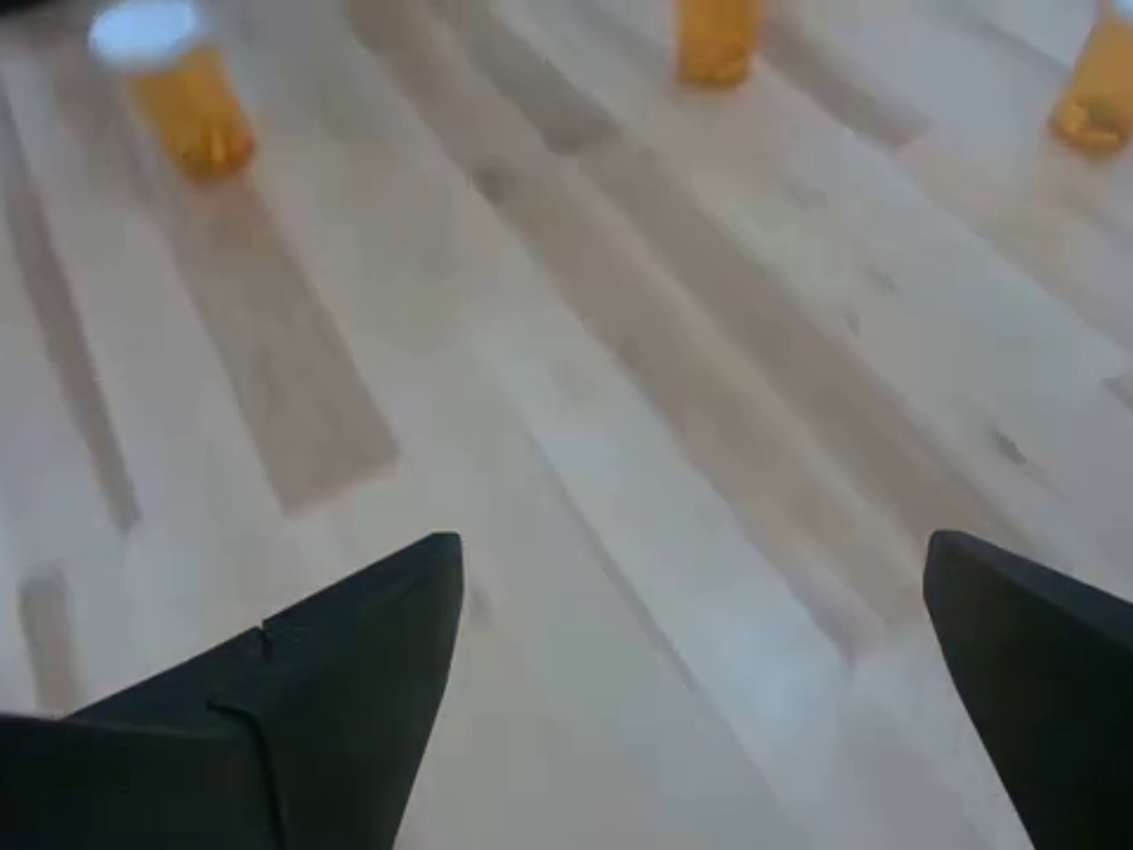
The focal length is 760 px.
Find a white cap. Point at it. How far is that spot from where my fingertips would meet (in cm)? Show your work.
Where the fingertips would meet: at (698, 558), depth ~ 10.9 cm
White cap: at (161, 38), depth ~ 31.5 cm
Ahead = object depth - fingertip depth = 31.5 - 10.9 = 20.6 cm
Right of the fingertips ~ -20.5 cm
Down from the fingertips ~ -18.2 cm
Distance = sqrt(ahead**2 + right**2 + down**2) = sqrt(20.6**2 + (-20.5)**2 + (-18.2)**2) = 34.3 cm
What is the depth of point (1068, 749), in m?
0.076
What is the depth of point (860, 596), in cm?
25.3
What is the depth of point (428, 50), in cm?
42.2
